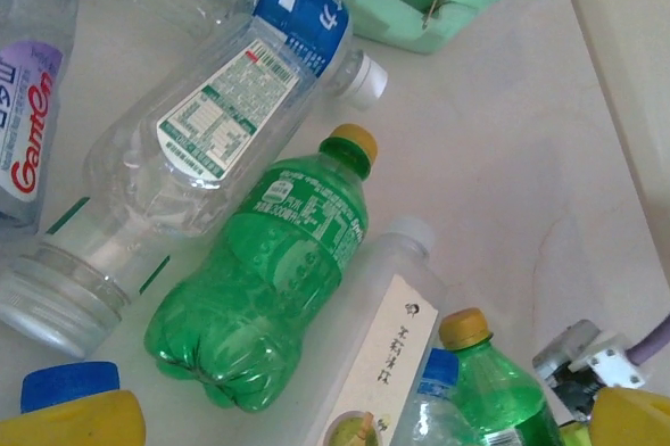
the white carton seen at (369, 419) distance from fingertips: 102 millimetres
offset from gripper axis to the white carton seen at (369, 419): 3 millimetres right and 76 millimetres down
